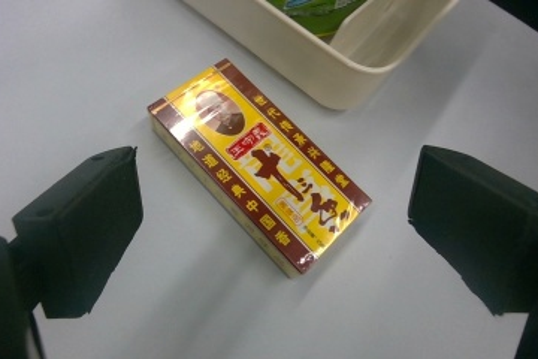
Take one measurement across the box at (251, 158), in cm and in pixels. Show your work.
True size ≈ 12.0 cm
Endpoints: (179, 86), (334, 242)
Size in pixels = √((334 - 179)² + (242 - 86)²) = 220 px
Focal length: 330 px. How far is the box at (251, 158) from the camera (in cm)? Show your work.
Distance from the camera = focal length · true size / size in pixels = 330 · 12.0 / 220 = 18.0 cm
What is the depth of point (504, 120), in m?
0.253
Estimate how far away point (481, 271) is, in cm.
7.0
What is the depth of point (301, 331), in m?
0.167
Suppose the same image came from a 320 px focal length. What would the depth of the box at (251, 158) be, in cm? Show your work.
Distance from the camera = focal length · true size / size in pixels = 320 · 12.0 / 220 = 17.5 cm
